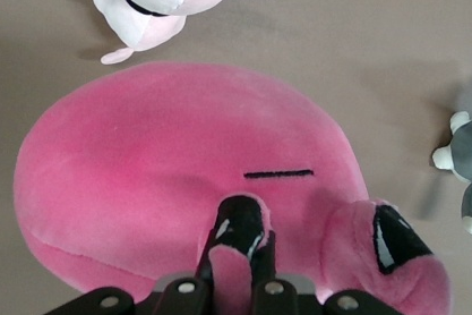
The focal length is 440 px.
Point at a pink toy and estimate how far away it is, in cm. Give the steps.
Position in the image: (127, 167)
Opposite edges: (17, 164), (388, 205)
Apparent span = √((388 - 17)² + (205 - 164)²) = 373 px
Actual span ≈ 14.9 cm
Distance = focal length × actual span / apparent span = 440 × 14.9 / 373 = 17.6 cm
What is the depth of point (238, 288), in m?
0.117
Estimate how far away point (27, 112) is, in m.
0.445
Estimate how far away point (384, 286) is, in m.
0.138
